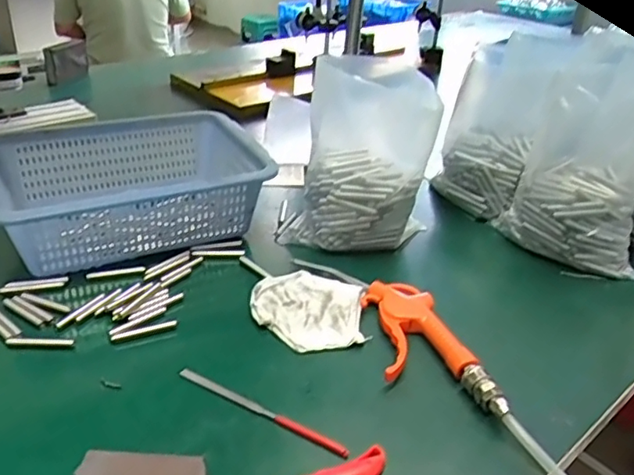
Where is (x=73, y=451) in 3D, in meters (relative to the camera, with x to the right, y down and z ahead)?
(-0.179, 0.157, 0.436)

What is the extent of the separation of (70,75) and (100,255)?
0.75m

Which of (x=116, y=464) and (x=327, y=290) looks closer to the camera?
(x=116, y=464)

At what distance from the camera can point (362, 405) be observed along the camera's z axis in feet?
1.59

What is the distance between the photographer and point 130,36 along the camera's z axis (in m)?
2.65

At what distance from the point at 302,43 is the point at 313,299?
35.92 inches

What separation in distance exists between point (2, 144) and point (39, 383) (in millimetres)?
360

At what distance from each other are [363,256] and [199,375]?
27.3cm

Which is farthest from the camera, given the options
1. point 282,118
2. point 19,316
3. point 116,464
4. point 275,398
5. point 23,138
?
point 282,118

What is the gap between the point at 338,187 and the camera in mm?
656

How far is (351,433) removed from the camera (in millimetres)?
454

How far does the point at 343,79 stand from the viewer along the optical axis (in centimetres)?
61.7

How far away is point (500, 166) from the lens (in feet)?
2.47

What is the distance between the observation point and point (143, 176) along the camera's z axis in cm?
81.5

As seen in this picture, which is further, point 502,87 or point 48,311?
point 502,87

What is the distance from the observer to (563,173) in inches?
27.88

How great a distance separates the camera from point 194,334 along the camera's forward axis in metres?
0.55

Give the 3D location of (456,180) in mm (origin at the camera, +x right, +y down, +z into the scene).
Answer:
(184, -74, 782)

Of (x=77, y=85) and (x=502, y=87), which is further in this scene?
(x=77, y=85)

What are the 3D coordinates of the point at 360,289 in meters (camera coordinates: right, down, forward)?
(0.045, 0.054, 0.618)

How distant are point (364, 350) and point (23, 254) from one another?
35.2cm

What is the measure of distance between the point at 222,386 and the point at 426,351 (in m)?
0.19

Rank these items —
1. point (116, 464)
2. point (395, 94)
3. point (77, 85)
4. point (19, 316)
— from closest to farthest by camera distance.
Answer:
point (116, 464) → point (19, 316) → point (395, 94) → point (77, 85)
